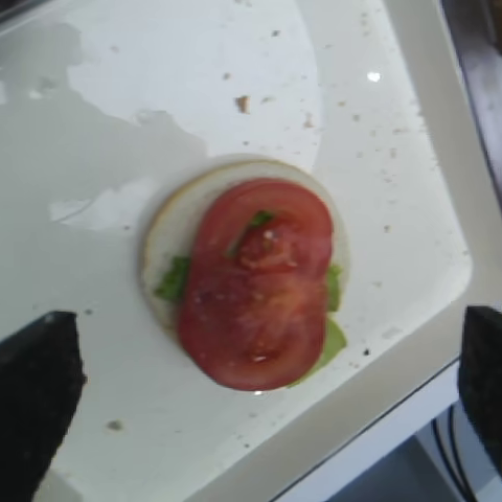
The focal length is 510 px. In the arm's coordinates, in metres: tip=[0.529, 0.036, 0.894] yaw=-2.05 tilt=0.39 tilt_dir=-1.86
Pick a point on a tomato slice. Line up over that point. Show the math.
Tomato slice: at (256, 283)
Going straight down, the gripper lands at: (181, 234)
Offset right in the picture ~ 0.026 m
Offset up in the picture ~ -0.019 m
Picture right, in the arm's axes = (cos(yaw), sin(yaw)) = (cos(-2.05), sin(-2.05)) = (-0.461, -0.887)
Picture up, in the arm's axes = (-sin(yaw), cos(yaw)) = (0.887, -0.461)
Move = offset right * picture right + offset up * picture up = 0.026 * (-0.461, -0.887) + (-0.019) * (0.887, -0.461) = (-0.029, -0.014) m
New position = tip + move = (0.529, 0.036) + (-0.029, -0.014) = (0.500, 0.022) m
Distance to move = sqrt((-0.029)**2 + (-0.014)**2) = 0.032 m
Lined up before the move (within 0.02 m)? 0.032 >= 0.02, so no
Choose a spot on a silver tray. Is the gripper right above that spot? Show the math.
Silver tray: at (454, 261)
Going straight down, the gripper lands at: (181, 234)
Offset right in the picture ~ 0.155 m
Offset up in the picture ~ -0.040 m
Picture right, in the arm's axes = (cos(yaw), sin(yaw)) = (cos(-2.05), sin(-2.05)) = (-0.461, -0.887)
Picture up, in the arm's axes = (-sin(yaw), cos(yaw)) = (0.887, -0.461)
Move = offset right * picture right + offset up * picture up = 0.155 * (-0.461, -0.887) + (-0.040) * (0.887, -0.461) = (-0.107, -0.119) m
New position = tip + move = (0.529, 0.036) + (-0.107, -0.119) = (0.422, -0.083) m
Distance to move = sqrt((-0.107)**2 + (-0.119)**2) = 0.160 m
Lined up (within 0.02 m)? 0.160 >= 0.02, so no
